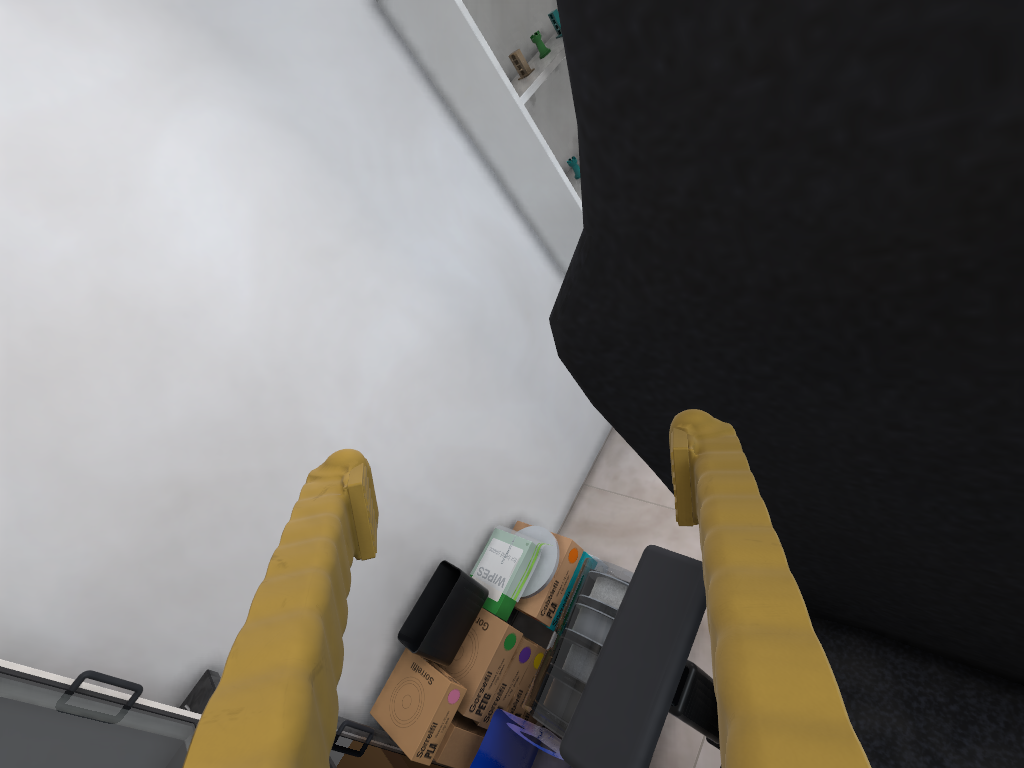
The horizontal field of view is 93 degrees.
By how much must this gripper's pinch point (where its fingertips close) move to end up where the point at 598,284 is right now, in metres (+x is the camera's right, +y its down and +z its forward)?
(0.049, -0.102, 0.071)

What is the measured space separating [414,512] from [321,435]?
32.0cm

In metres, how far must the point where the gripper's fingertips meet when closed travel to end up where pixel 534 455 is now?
1.29

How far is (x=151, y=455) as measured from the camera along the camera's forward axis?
87.4 cm

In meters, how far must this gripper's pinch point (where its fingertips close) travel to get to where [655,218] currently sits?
0.14

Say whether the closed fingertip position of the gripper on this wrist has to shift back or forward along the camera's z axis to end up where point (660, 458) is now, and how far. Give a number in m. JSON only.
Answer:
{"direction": "forward", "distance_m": 0.196}

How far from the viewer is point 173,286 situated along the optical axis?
2.891 ft

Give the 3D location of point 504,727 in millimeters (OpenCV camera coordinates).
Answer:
(-17, 795, 1128)

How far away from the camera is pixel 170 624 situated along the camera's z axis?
907 millimetres

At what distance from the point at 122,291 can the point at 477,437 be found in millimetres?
833

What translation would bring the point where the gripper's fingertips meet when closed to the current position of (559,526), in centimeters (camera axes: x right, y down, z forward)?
(15.2, 42.7, 137.0)

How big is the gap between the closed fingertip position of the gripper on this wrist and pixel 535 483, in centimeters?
131.6

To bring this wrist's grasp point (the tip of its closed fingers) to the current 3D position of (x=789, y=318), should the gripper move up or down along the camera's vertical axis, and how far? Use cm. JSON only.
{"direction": "up", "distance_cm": 7.4}

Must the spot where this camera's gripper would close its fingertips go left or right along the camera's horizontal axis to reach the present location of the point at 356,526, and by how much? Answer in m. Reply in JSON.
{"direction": "left", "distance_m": 0.066}

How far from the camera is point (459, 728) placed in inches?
42.73

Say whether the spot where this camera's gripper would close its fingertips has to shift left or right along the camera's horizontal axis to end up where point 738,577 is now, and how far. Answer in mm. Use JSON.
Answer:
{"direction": "right", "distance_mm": 44}

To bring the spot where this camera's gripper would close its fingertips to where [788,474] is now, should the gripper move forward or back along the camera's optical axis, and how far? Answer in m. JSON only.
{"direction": "forward", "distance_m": 0.132}

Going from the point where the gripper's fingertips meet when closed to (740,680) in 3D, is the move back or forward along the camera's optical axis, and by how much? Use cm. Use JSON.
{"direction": "back", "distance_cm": 15.1}

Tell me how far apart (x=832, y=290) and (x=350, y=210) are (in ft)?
3.47

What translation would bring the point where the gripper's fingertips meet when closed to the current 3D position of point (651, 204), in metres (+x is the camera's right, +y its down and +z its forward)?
(0.065, -0.130, 0.013)
